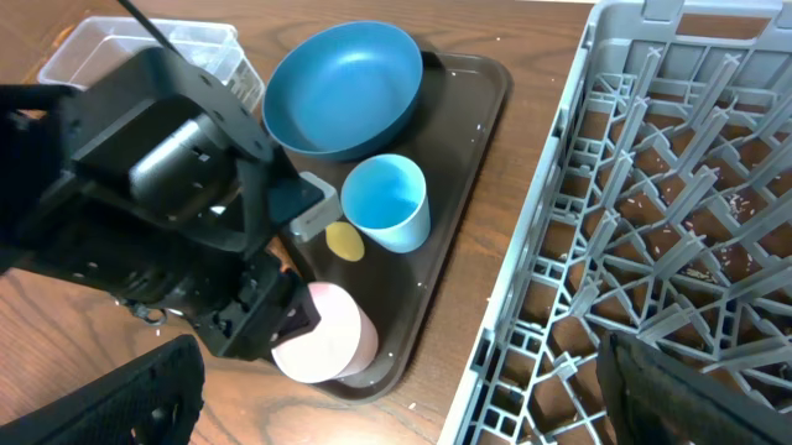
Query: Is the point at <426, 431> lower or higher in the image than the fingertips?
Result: lower
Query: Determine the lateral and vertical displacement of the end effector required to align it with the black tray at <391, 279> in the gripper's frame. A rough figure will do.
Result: left by 2 mm / down by 150 mm
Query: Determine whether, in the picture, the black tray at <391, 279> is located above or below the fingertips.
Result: above
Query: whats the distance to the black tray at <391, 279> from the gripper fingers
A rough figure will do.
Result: 310 mm
